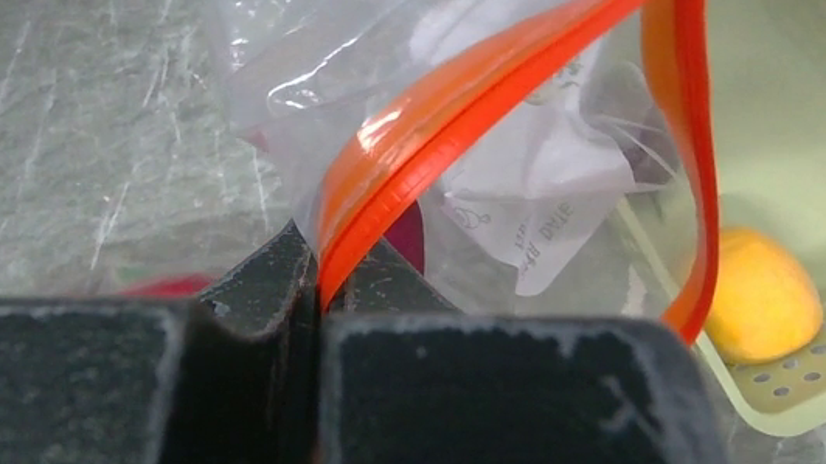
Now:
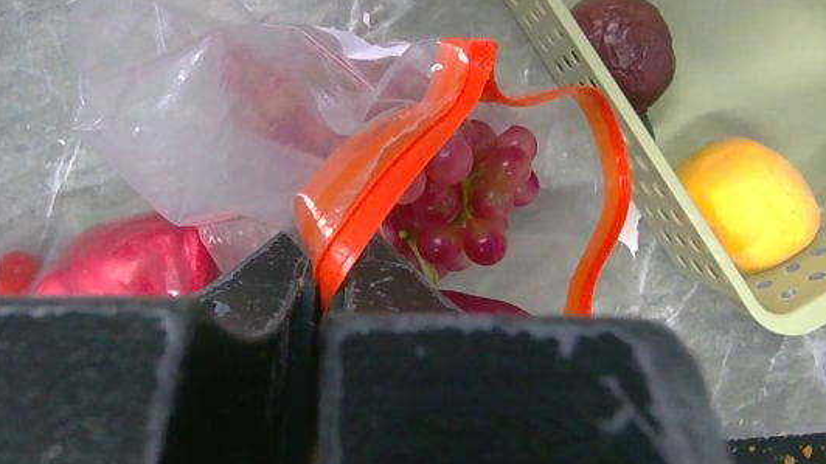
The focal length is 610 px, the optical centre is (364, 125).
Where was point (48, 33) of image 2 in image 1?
[98, 99]
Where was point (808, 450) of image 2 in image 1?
on the gripper
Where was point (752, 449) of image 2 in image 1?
on the gripper
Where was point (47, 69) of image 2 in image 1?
[95, 132]
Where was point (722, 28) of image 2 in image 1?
[735, 109]
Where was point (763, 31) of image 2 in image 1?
[777, 113]
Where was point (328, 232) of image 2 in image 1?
moved
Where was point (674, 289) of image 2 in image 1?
hidden
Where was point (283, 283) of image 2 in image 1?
on the gripper
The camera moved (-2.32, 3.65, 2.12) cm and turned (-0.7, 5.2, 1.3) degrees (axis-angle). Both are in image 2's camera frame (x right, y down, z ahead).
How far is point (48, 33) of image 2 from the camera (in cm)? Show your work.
Same point in image 1: (98, 99)
Lens distortion: small
With the camera's turn undone = (98, 99) rotated by (0.7, -5.2, -1.3) degrees = (28, 97)
Disparity in y = 97 − 33 = 64 px
Pixels from centre = 97 − 125 = -28 px
Depth = (focal length × move down − pixels from centre × move ahead) ÷ disparity = (610 × 3.65 − (-28) × 2.12) ÷ 64 = (2226.5 − (-59.36)) ÷ 64 = 2285.86 ÷ 64 = 35.7 cm
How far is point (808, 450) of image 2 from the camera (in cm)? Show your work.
Same point in image 1: it moves with the camera, so can't triangulate
Depth ≈ 3.0 cm
